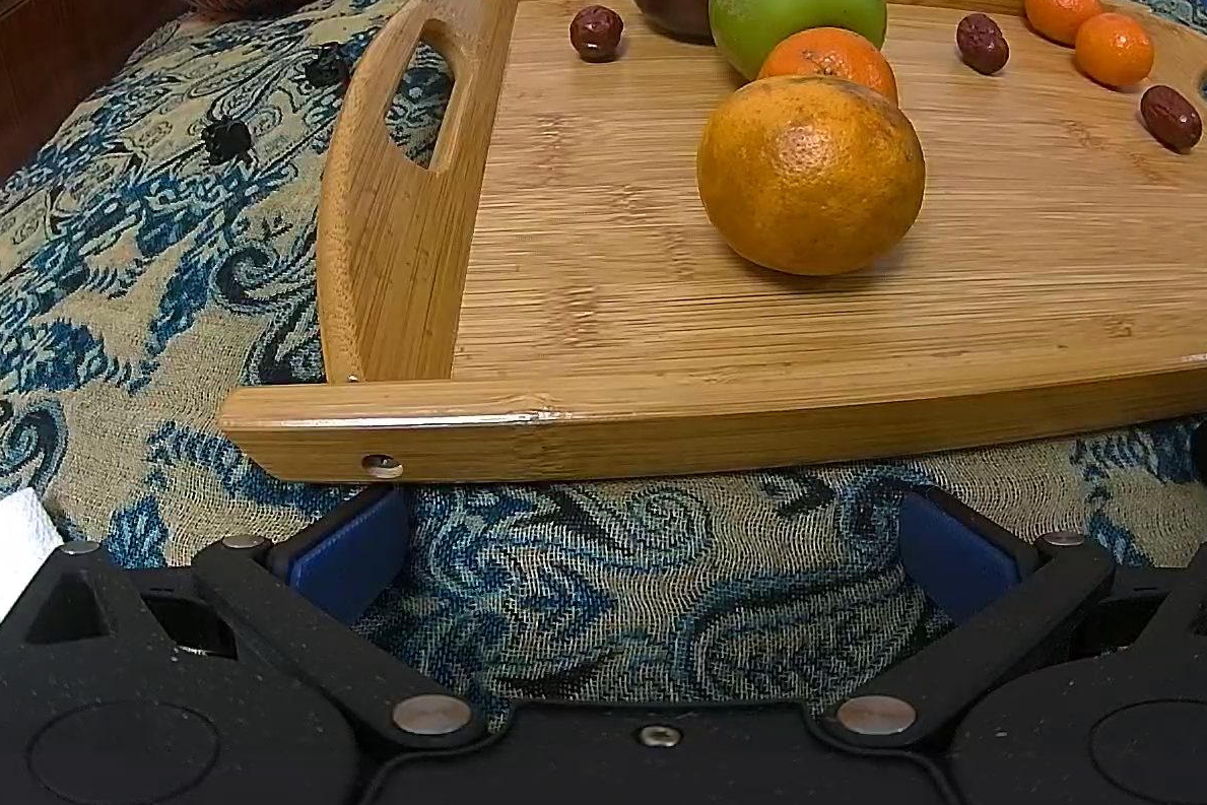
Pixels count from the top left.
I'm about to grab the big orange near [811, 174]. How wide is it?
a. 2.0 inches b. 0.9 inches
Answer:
a
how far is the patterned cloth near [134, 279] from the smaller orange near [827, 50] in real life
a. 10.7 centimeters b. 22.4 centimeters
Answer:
b
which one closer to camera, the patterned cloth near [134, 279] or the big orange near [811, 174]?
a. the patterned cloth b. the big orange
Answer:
b
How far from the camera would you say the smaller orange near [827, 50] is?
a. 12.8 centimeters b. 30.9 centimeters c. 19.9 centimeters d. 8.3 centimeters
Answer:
c
